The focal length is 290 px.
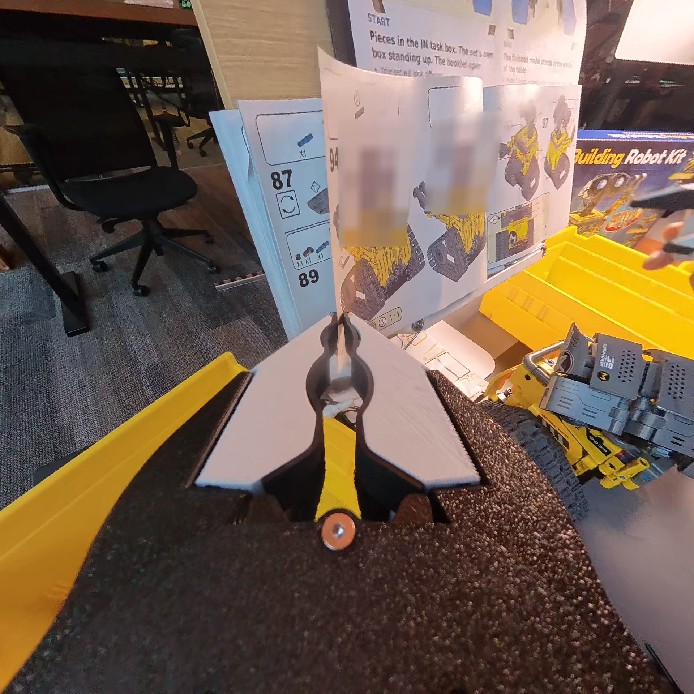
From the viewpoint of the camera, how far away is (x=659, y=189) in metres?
0.472

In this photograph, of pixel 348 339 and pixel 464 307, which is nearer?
pixel 348 339

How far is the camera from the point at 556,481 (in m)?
0.240

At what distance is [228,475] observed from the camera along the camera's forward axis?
0.214 feet

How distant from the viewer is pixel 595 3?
0.354 m

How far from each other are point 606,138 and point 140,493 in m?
0.623

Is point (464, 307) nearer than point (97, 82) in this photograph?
Yes

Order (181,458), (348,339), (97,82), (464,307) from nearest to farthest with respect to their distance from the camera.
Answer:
(181,458)
(348,339)
(464,307)
(97,82)

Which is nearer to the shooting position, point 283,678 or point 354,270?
point 283,678

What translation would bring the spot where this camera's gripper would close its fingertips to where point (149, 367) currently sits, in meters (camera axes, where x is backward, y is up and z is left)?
(-1.060, -0.098, 0.822)

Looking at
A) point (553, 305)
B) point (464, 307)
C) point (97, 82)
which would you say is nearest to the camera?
point (553, 305)

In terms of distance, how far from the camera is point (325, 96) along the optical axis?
11.2cm

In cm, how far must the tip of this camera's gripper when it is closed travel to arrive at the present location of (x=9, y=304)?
208.3

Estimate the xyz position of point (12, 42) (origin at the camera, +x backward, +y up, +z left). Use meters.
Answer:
(-0.762, 0.797, 0.876)

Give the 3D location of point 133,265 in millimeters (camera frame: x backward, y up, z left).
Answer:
(-1722, 482, 1262)

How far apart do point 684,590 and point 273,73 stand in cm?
46.5

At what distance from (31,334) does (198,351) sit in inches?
29.73

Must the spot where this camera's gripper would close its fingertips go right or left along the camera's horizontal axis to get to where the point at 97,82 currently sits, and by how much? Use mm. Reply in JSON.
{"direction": "left", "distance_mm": 1137}

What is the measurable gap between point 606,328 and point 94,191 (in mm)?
1859

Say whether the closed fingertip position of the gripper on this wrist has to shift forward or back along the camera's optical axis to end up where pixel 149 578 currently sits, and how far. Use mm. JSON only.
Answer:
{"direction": "back", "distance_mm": 106}

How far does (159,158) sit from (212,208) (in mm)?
1178

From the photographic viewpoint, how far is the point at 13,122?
244.9 cm

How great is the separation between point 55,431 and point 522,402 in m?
1.395

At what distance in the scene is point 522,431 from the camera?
0.248 m

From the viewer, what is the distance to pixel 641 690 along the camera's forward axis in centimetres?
3.9

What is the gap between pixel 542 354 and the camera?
0.857ft

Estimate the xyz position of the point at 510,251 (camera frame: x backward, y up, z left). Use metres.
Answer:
(-0.259, 0.085, -0.146)
